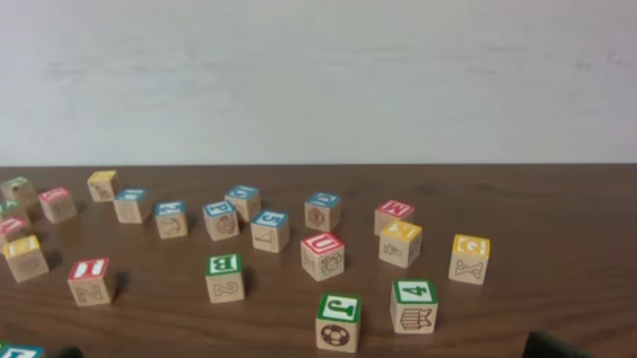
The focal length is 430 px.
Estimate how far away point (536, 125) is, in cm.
56.8
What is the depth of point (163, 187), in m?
0.585
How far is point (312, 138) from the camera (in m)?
0.609
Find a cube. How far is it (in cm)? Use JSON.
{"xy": [338, 316], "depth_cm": 30.9}
